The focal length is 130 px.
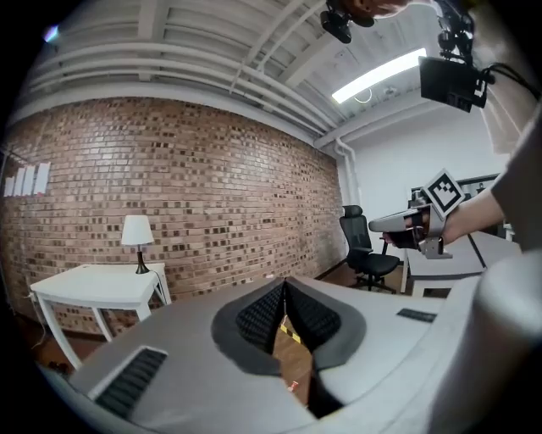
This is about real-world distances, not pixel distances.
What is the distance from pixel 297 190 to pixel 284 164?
391 mm

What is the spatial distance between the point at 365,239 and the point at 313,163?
1448 mm

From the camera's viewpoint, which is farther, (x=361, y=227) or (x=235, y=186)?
(x=361, y=227)

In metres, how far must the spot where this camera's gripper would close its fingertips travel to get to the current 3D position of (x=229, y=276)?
1.210

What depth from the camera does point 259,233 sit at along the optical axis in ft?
4.401

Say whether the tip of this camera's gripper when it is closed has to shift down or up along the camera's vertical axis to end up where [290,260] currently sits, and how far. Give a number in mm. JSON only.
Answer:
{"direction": "down", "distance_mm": 531}

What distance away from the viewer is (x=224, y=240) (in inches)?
43.84

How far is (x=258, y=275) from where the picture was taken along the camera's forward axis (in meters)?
1.274

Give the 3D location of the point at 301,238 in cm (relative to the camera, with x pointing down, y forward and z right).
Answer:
(32.8, 171.0, 32.4)

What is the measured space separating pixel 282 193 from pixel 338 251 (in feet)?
5.435

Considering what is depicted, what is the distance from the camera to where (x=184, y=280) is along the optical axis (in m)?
0.856

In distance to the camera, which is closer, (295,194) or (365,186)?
(295,194)

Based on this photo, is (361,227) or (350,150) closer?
(361,227)

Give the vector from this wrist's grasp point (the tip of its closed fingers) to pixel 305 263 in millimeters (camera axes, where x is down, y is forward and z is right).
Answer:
(632, 1606, 386)

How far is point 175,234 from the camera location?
0.868 metres

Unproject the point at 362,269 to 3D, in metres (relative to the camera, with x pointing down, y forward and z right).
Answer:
(0.601, 1.173, 0.926)

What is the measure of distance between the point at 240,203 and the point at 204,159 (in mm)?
550

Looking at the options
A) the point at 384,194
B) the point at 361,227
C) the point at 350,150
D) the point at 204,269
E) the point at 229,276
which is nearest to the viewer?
the point at 204,269

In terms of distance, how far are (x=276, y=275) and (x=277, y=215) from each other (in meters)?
0.700

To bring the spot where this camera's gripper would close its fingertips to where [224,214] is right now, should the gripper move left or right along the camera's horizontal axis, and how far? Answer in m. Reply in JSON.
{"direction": "left", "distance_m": 0.494}

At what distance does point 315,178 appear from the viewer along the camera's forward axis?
2.044 metres

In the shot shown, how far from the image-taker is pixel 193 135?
981mm

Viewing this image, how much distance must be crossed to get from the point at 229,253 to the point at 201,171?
2.591 ft

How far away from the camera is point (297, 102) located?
1489 mm

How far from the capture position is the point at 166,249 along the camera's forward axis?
2.651ft

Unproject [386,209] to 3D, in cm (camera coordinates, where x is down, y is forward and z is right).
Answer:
(-8.3, 184.1, 191.0)

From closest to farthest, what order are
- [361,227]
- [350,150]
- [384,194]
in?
[361,227]
[384,194]
[350,150]
